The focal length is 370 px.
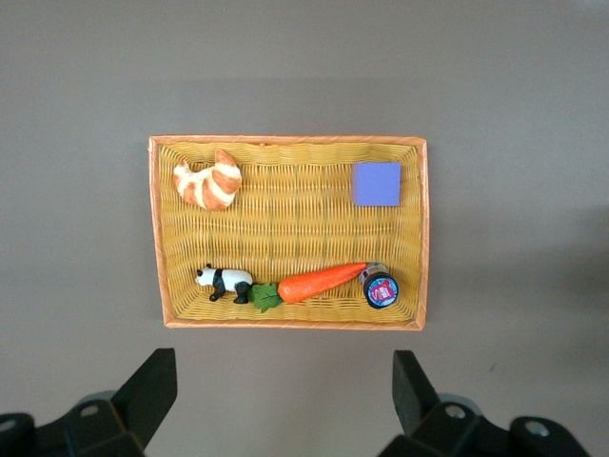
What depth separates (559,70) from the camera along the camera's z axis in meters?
0.562

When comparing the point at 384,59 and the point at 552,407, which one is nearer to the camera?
the point at 384,59

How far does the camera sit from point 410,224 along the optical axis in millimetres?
557

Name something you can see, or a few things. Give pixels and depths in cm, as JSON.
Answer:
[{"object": "light orange-yellow woven basket", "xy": [290, 143], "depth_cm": 52.7}]

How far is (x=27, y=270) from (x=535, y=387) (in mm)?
890

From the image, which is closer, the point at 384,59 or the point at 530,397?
the point at 384,59

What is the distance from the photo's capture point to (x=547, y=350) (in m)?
0.624

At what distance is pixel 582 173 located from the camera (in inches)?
22.92

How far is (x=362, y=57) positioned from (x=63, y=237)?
56.3 centimetres

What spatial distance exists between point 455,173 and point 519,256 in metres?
0.175

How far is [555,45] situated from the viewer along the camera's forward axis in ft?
1.827

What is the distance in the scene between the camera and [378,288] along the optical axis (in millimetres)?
519

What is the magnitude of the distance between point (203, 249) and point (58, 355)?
32.3cm

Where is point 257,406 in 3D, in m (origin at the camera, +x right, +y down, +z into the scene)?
(-0.088, 0.304, 0.644)

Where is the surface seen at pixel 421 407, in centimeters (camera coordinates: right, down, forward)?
(3.5, 5.4, 11.4)

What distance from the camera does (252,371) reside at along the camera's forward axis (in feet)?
2.083

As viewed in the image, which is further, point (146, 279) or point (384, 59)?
point (146, 279)

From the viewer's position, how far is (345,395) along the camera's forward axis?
2.096 feet
